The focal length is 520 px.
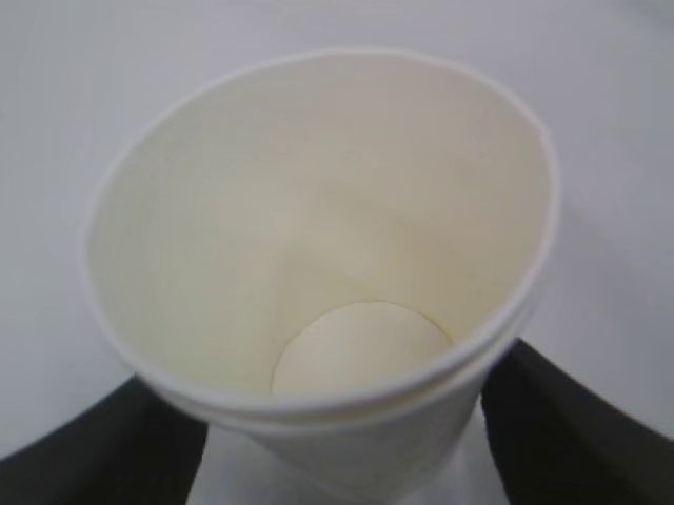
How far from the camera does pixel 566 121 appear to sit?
19.1 centimetres

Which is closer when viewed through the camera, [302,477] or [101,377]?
[302,477]

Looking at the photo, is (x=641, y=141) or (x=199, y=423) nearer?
(x=199, y=423)

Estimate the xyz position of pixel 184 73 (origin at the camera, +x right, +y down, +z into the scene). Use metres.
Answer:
(-0.076, -0.080, 0.258)

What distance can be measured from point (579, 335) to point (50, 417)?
0.483ft

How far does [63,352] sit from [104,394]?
2.3 cm

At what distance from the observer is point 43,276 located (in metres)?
0.183

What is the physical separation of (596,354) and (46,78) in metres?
0.287

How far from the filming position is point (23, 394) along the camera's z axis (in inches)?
6.03

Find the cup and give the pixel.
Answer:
[317, 233]

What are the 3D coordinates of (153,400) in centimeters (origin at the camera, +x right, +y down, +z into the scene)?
(-3.2, 2.9, 9.0)

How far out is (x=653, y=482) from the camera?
6.4 cm

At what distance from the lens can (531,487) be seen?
9.5 centimetres

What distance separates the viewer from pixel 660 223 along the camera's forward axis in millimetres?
156

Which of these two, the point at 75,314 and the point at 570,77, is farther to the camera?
the point at 570,77

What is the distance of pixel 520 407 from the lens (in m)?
0.098

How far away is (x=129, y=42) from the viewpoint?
29.0 cm

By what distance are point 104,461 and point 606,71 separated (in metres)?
0.215
